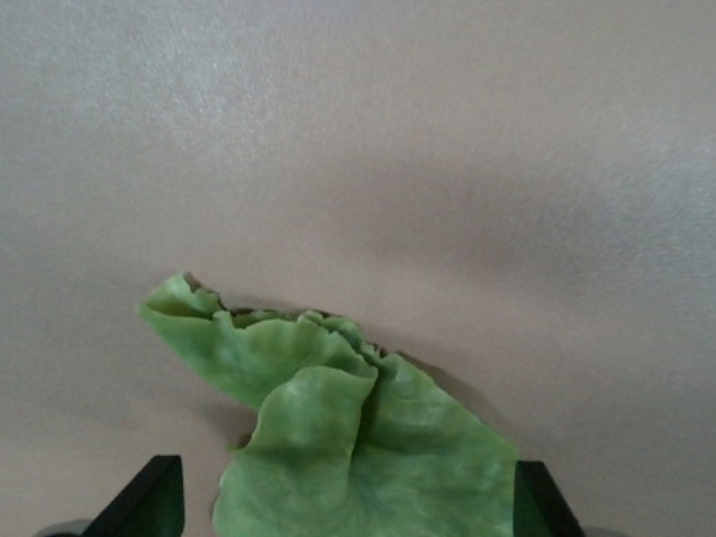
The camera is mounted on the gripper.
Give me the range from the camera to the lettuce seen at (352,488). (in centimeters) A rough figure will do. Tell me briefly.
Relative to the camera, the lettuce seen at (352,488) sits at a depth of 18 centimeters.
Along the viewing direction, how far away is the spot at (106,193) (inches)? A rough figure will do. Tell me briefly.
The distance from the camera to the spot at (106,193) is 7 inches.
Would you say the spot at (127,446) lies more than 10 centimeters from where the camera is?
yes
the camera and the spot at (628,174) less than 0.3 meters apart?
yes
